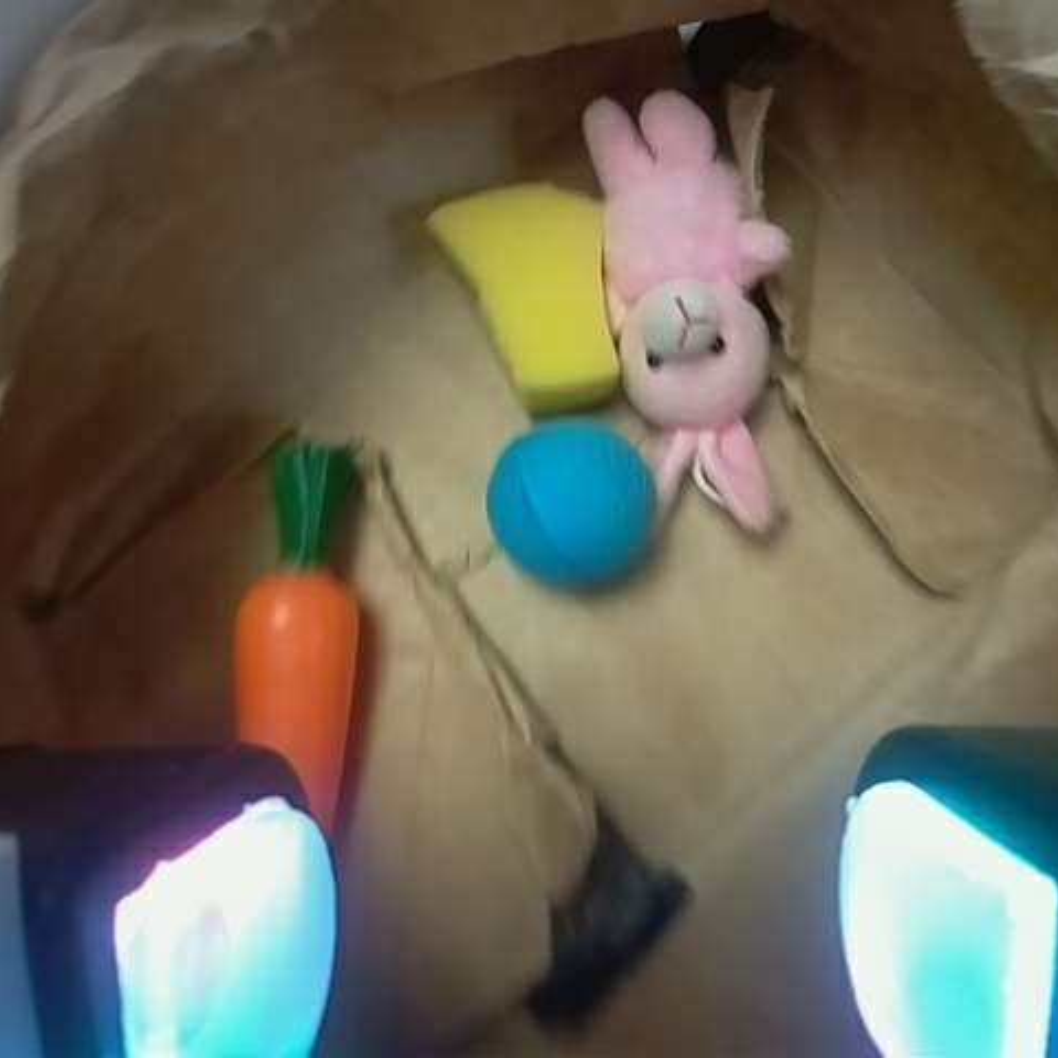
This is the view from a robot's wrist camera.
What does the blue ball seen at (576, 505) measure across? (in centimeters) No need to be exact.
4 centimeters
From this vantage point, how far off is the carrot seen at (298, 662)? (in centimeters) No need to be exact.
Somewhere near 17 centimeters.
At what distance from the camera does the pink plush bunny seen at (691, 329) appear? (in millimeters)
The pink plush bunny seen at (691, 329) sits about 163 millimeters away.
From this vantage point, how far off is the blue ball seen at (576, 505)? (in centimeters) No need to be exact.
About 16 centimeters.
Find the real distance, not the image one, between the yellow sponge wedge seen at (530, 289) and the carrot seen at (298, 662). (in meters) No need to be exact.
Roughly 0.11 meters in a straight line.
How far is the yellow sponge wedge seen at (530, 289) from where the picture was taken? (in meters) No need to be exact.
It's 0.18 meters away.
